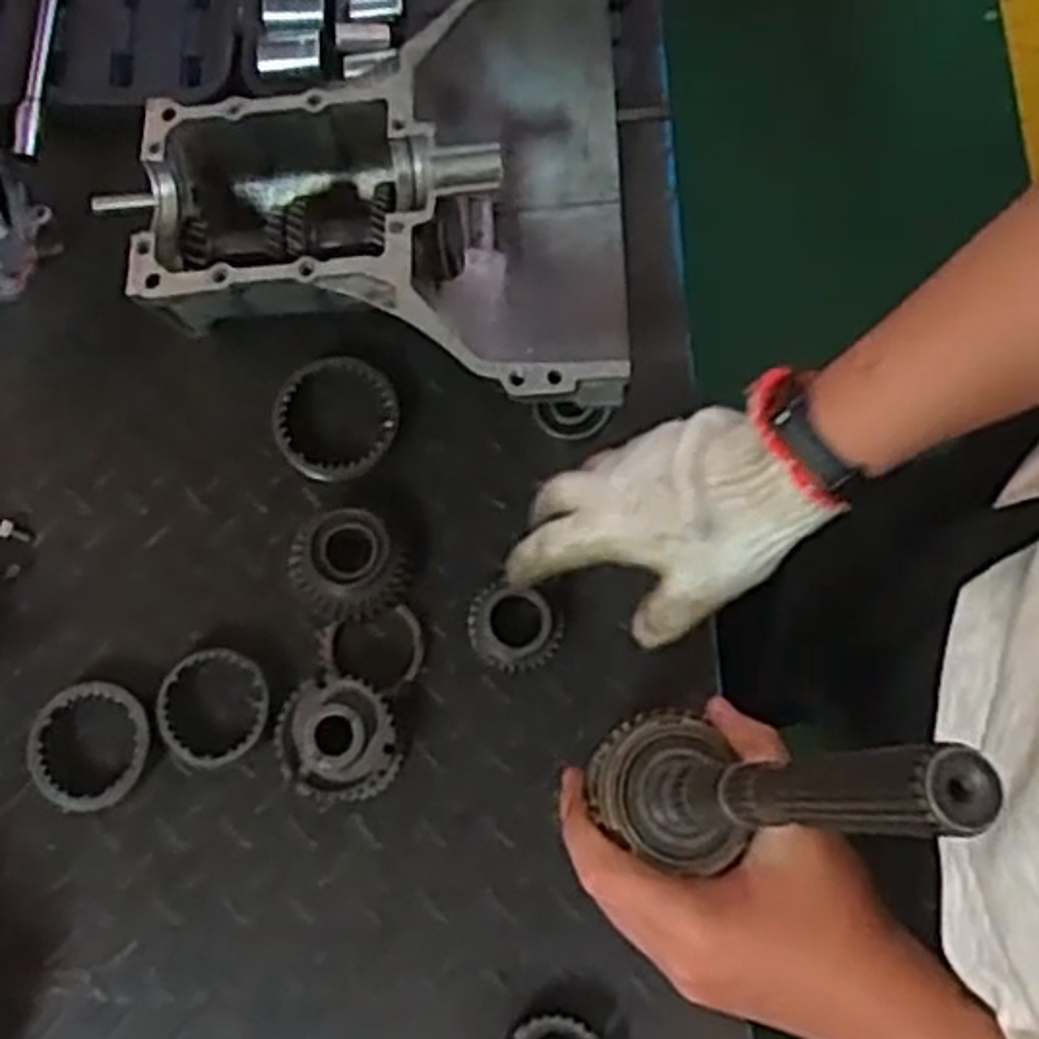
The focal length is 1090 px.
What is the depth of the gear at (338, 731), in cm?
64.9
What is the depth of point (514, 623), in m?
0.650
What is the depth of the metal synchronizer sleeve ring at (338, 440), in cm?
72.0
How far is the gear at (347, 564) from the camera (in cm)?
67.2
